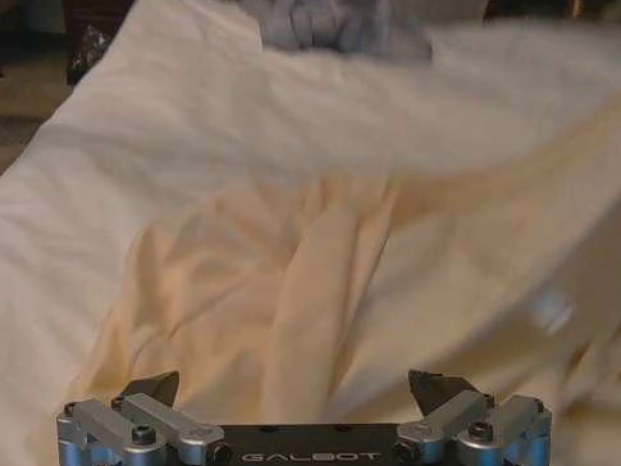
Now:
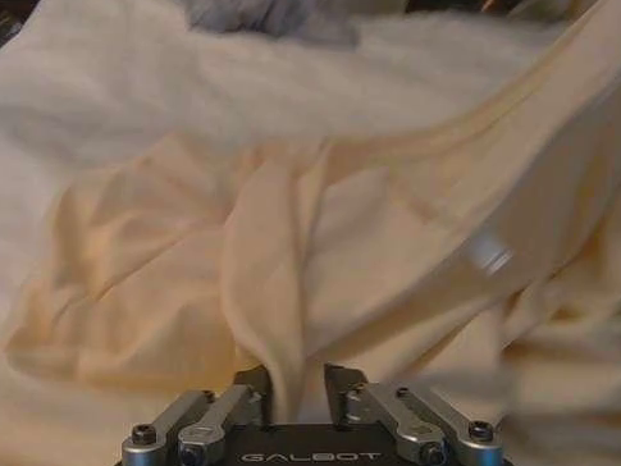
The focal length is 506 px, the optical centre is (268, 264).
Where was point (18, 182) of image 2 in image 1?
[104, 212]
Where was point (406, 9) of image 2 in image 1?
[486, 13]
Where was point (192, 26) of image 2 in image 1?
[266, 45]
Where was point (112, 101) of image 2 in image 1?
[189, 128]
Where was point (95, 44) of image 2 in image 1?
[174, 68]
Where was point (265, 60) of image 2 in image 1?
[337, 81]
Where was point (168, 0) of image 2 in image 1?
[243, 19]
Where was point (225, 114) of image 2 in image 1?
[296, 140]
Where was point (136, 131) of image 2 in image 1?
[211, 158]
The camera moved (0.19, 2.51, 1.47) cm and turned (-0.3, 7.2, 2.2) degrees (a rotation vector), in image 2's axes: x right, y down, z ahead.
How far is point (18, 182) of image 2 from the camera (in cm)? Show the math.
In image 1: (104, 212)
Lens distortion: small
Corrected for the turn = (104, 212) rotated by (0.3, -7.2, -2.2) degrees = (28, 215)
Disparity in y = 215 - 182 = 33 px
Pixels from centre = 215 - 264 = -49 px
Depth = (focal length * move down - pixels from centre * move ahead) / disparity = (506 * 2.51 - (-49) * 1.47) / 33 = (1270.06 - (-72.03)) / 33 = 1342.09 / 33 = 40.7 cm
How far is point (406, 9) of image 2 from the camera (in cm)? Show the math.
In image 1: (486, 13)
Lens distortion: small
Corrected for the turn = (486, 13) rotated by (0.3, -7.2, -2.2) degrees = (405, 14)
Disparity in y = 14 - 9 = 5 px, too small to triangulate
Estimated depth ≈ 353.1 cm
